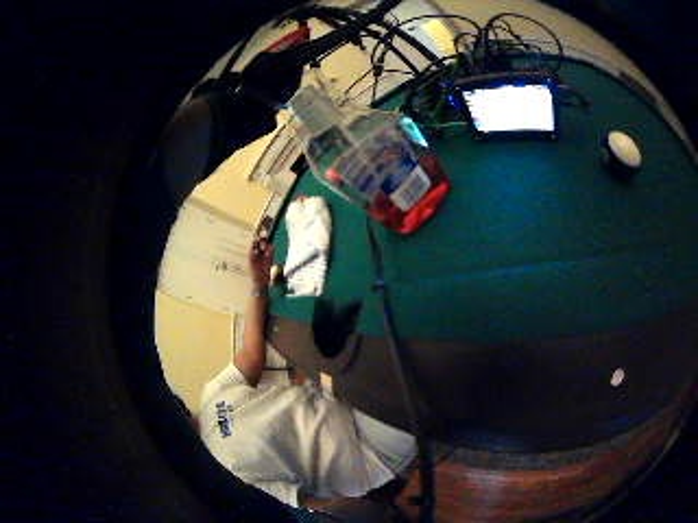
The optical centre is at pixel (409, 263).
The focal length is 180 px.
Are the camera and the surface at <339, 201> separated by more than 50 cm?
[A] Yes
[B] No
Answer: B
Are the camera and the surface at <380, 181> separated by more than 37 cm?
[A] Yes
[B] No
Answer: B
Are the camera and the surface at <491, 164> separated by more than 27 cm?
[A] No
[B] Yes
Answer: A
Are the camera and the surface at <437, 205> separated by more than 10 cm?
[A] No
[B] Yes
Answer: B
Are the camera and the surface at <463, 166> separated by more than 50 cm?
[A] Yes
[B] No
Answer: B
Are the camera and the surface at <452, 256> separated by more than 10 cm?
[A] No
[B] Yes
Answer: B
